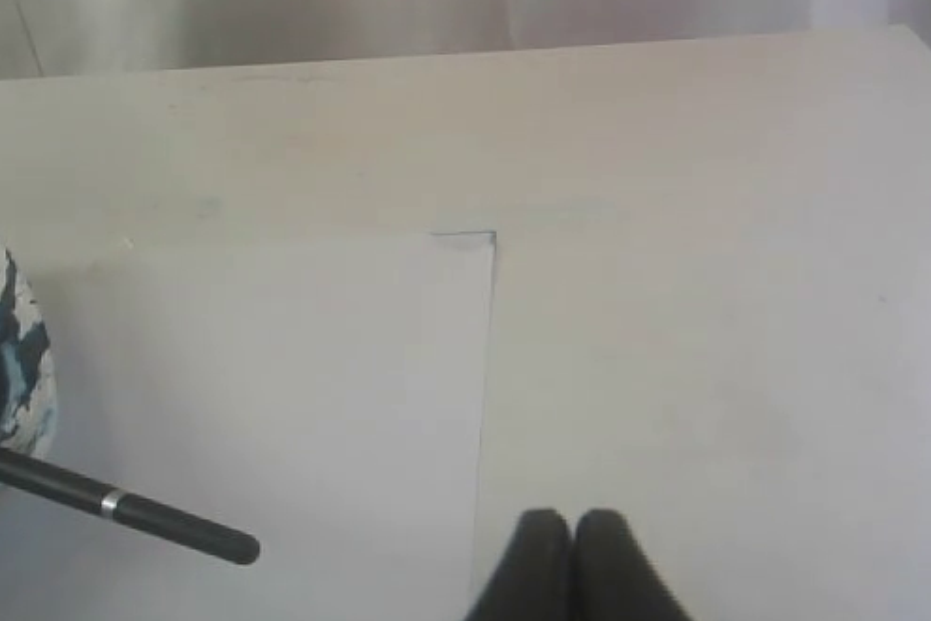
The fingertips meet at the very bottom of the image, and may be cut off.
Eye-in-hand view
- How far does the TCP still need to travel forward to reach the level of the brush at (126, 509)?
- Approx. 14.0 cm
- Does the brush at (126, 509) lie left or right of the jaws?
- Left
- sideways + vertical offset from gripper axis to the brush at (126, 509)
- Left by 12.6 cm / down by 7.0 cm
